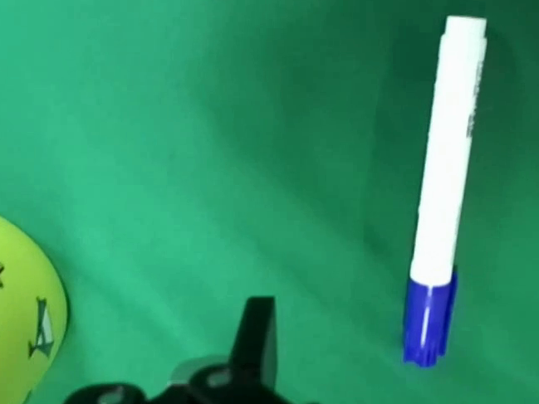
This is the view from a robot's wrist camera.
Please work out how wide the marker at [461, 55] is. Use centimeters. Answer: Approximately 1.5 centimeters.
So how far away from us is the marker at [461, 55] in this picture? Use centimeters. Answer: Roughly 19.8 centimeters from the viewpoint.
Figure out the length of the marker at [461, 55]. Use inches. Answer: Around 5.1 inches long.
